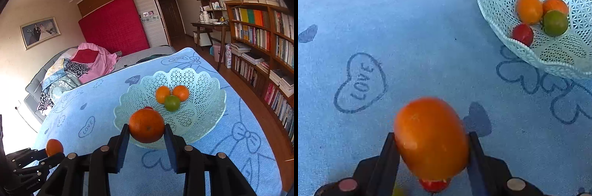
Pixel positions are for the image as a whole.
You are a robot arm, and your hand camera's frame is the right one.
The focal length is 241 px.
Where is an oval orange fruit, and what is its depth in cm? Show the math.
Location: (422, 119)
Opposite edges: (405, 105), (457, 174)
Size in the image = √((457 − 405)² + (174 − 105)²) = 86 px
Actual size ≈ 3.9 cm
Depth = focal length × actual size / size in the image = 241 × 3.9 / 86 = 10.9 cm
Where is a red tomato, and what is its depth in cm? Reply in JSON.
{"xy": [522, 34], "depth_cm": 26.4}
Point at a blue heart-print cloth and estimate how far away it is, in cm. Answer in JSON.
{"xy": [316, 93], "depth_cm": 24.0}
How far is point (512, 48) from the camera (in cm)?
22.4
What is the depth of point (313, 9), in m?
0.341
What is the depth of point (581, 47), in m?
0.277
